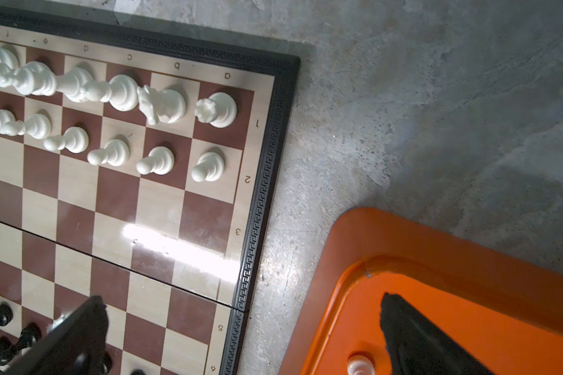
<question>In the camera view, which horizontal direction from the gripper is the board seen at (46,229) in?</question>
<answer>Left</answer>
<question>The board seen at (46,229) doesn't move. Which way, right or left, does the white pawn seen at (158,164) need to travel in the image to reach it?</question>
<answer>Left</answer>
<question>Measured from the white pawn, is the board seen at (46,229) up or down in the camera frame?</question>
<answer>Down</answer>
<question>Does moving the gripper forward 46 mm result in the fingertips passing the board seen at (46,229)? Yes or no?</question>
<answer>No</answer>
